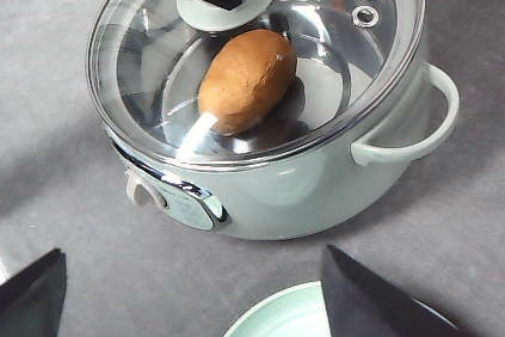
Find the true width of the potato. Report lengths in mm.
Around 57 millimeters, I'd say.
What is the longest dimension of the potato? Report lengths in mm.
My estimate is 82 millimeters.
